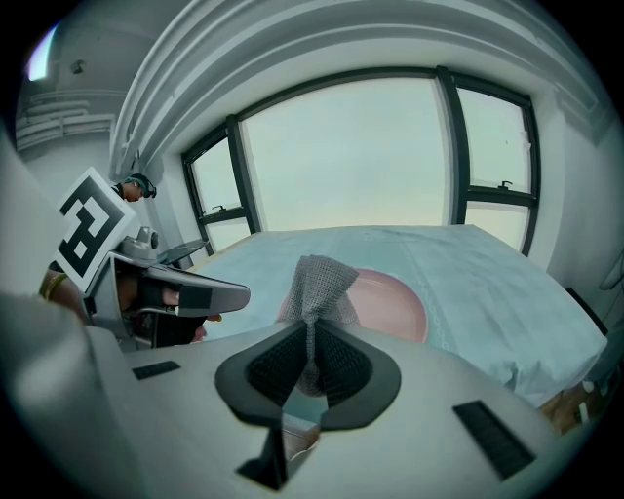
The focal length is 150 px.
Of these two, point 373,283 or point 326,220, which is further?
point 326,220

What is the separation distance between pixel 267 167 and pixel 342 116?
2.385 feet

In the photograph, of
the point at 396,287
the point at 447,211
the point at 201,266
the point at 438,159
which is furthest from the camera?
the point at 447,211

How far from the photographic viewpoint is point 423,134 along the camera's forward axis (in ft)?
2.271

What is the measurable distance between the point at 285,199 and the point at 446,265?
1185 mm

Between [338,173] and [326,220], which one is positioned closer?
[338,173]

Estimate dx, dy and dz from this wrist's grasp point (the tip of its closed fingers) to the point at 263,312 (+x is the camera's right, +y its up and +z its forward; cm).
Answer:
(-9.8, -9.0, 19.4)

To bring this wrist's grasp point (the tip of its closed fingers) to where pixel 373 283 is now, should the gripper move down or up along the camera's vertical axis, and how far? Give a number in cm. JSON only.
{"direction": "down", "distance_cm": 3.0}

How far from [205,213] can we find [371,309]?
211.7 centimetres

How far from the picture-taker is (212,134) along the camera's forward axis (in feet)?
3.764

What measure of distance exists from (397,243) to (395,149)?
0.745 meters

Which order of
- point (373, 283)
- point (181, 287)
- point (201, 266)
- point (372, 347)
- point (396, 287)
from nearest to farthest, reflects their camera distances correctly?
point (372, 347) → point (181, 287) → point (396, 287) → point (373, 283) → point (201, 266)

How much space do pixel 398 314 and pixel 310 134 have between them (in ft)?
3.995

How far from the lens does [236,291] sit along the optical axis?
5.50 inches

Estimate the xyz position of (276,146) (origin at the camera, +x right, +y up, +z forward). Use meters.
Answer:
(-0.291, 0.838, 1.065)

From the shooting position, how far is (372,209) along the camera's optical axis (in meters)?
1.019

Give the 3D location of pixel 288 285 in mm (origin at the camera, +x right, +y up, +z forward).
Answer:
(-63, -101, 384)

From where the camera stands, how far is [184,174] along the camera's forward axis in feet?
4.648

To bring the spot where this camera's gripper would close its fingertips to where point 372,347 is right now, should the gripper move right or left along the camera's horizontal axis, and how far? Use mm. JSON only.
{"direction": "right", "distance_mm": 37}

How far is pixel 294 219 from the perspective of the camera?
1273 millimetres

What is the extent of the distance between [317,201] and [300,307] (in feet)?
3.649

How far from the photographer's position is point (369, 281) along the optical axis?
330mm

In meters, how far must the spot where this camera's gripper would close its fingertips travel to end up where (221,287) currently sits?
0.082

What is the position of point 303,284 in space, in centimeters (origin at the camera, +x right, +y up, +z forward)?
(-0.6, -3.0, 11.7)

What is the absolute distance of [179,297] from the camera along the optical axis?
0.093 meters

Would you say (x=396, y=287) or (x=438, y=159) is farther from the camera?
(x=438, y=159)

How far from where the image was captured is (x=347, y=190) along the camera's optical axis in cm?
103.0
